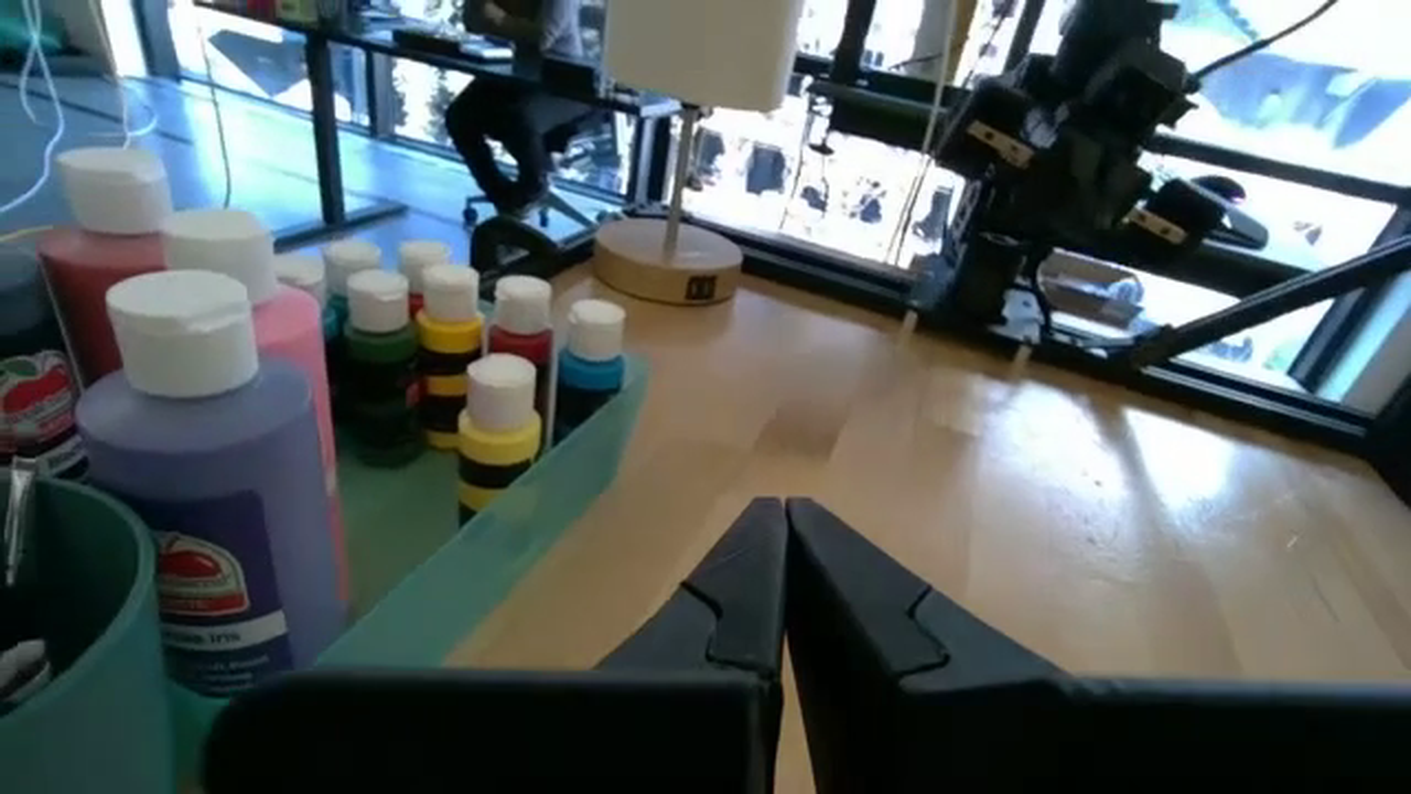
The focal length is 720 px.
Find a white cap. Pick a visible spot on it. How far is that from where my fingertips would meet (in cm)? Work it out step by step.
Where the fingertips would meet: pixel (778, 528), depth ≈ 11.0 cm
White cap: pixel (179, 309), depth ≈ 16.1 cm
Forward = object depth - fingertip depth = 16.1 - 11.0 = 5.1 cm
Right of the fingertips ≈ -13.1 cm
Down from the fingertips ≈ -4.1 cm
Total distance = √(forward² + right² + down²) = √(5.1² + (-13.1)² + (-4.1)²) = 14.6 cm
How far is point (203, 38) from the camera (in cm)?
352.7
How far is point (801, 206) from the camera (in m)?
3.096
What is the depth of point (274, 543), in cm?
18.6
